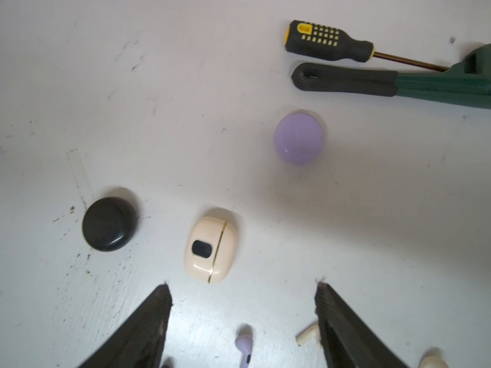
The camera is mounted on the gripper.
In image coordinates, must the white earbud near x=307, y=336 move up or down to reach the black round case near x=109, y=223?
Answer: up
Taking the green pipe wrench near x=451, y=83 as the reference point, is the cream case near x=210, y=249 to the right or to the left in the picture?
Answer: left
Taking the lavender case near x=299, y=138 as the starting point, is the black-and-yellow screwdriver near x=326, y=41 up or down in the frame?
Answer: up
